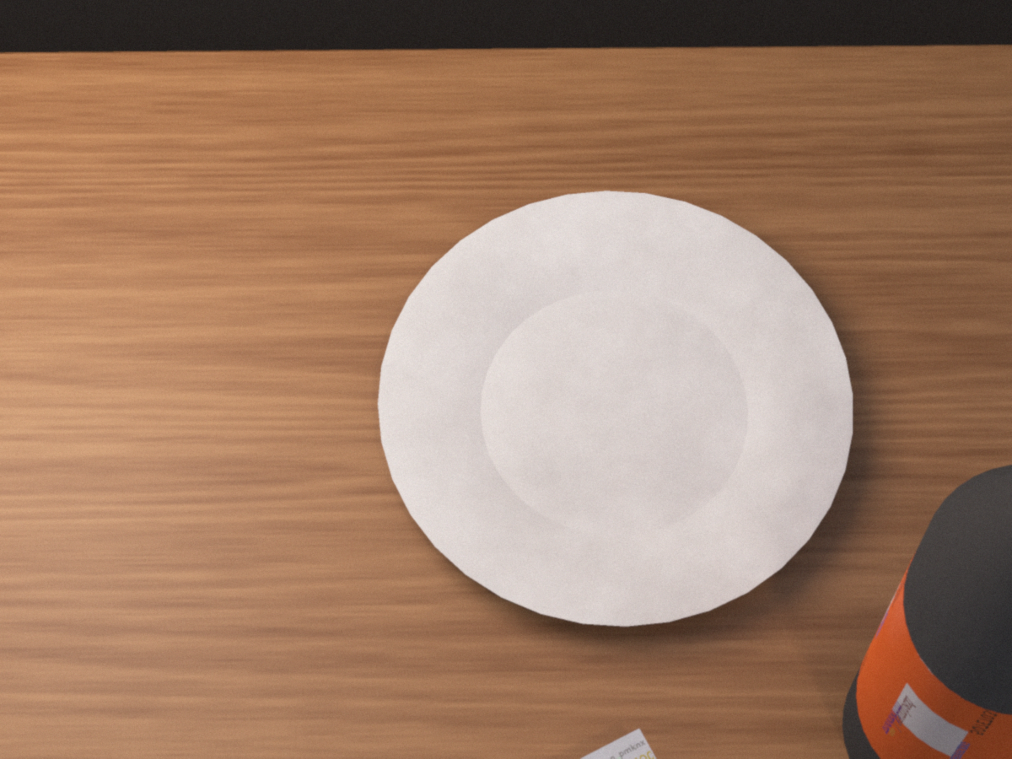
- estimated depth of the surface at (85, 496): 961 millimeters
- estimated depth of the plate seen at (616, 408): 974 millimeters
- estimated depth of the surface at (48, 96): 1040 millimeters
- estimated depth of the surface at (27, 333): 992 millimeters
